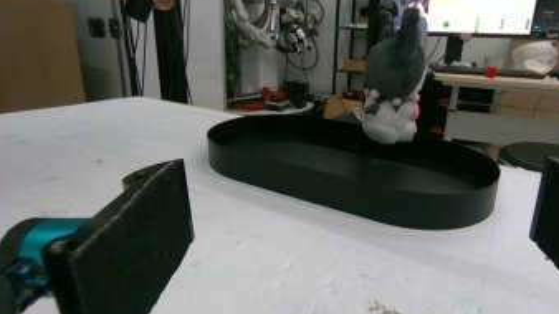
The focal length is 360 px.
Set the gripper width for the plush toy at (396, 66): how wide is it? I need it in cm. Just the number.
5.4
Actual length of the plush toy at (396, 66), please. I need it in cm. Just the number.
10.7
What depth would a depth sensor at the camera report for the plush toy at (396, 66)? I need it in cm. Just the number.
33.1
